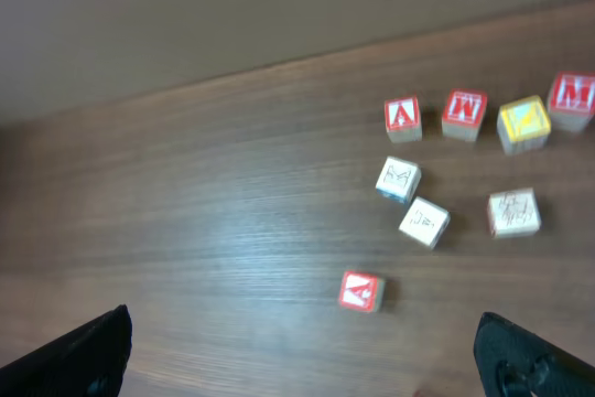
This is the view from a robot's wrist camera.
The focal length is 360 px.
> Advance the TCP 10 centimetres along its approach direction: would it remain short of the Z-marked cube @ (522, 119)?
yes
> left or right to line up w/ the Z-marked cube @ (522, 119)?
right
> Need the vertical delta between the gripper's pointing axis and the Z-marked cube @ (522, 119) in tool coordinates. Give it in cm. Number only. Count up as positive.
0.8
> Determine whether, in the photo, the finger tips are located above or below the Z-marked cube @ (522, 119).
below
